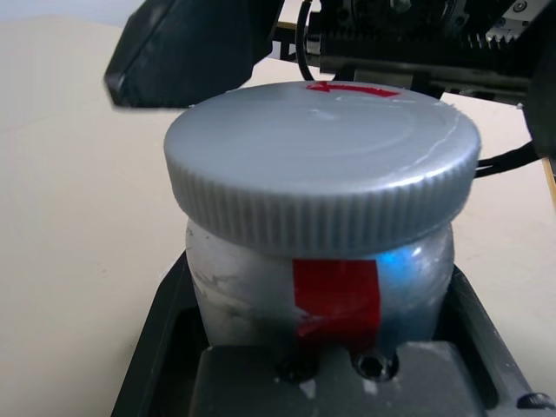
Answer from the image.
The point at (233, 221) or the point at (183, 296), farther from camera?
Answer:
the point at (183, 296)
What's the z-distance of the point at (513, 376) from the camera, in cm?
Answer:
6.4 cm
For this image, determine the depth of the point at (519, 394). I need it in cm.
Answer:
6.1 cm
